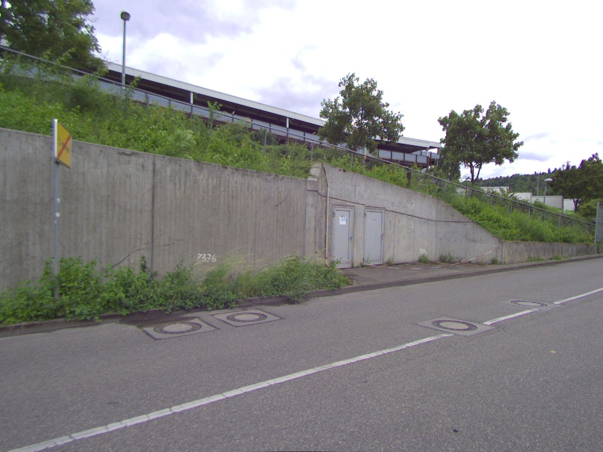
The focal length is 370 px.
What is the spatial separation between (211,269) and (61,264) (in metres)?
2.58

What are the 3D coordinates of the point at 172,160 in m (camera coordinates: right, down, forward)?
(-2.77, -1.36, 7.98)

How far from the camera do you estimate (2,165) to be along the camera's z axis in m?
6.29

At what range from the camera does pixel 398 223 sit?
47.0ft

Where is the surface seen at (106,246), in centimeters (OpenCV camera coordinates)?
(-383, 38, 730)

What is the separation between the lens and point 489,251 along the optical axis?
51.4 feet

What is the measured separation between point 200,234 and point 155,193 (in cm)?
129

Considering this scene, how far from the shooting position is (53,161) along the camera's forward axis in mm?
6722

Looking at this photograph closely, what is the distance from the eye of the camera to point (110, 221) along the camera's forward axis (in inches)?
288

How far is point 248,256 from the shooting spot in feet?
29.9

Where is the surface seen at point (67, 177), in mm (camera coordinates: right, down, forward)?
(-4337, -863, 6866)

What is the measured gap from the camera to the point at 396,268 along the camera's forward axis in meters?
12.4

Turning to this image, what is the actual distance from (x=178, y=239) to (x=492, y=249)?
1311 cm

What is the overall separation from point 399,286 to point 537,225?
13.9 metres

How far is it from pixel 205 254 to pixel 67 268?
115 inches

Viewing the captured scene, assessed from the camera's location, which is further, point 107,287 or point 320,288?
point 320,288

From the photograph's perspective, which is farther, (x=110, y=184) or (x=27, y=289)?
(x=110, y=184)

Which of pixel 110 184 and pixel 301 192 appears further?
pixel 301 192

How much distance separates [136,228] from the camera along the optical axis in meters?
7.61

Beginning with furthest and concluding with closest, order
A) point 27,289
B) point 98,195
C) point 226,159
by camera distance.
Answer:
point 226,159 > point 98,195 > point 27,289

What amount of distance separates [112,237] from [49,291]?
163 cm

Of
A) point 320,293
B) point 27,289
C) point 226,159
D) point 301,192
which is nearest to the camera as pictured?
point 27,289

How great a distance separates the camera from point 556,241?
19.9 meters
